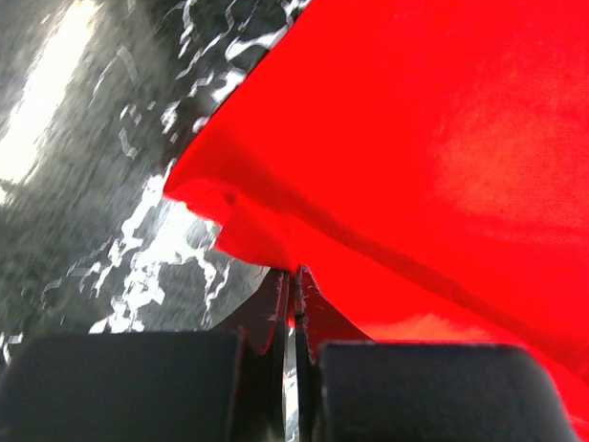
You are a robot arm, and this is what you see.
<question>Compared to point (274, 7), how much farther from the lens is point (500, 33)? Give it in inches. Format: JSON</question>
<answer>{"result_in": 1.3}</answer>
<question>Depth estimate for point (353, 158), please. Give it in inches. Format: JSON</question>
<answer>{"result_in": 8.3}</answer>
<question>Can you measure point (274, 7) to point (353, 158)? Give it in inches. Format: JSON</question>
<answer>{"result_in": 3.4}</answer>
